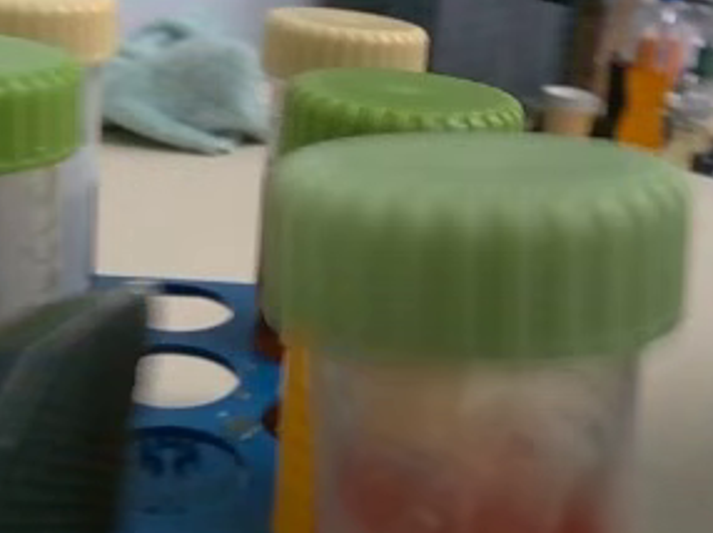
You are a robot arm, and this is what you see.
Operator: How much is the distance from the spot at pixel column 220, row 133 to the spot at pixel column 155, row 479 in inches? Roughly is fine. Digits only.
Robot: 15
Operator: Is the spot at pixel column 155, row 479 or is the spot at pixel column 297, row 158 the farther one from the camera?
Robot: spot at pixel column 155, row 479
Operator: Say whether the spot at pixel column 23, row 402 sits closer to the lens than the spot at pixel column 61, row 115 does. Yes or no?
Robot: yes
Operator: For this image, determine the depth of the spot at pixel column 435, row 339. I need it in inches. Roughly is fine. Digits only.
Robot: 3
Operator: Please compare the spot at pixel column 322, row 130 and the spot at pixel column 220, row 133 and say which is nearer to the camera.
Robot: spot at pixel column 322, row 130
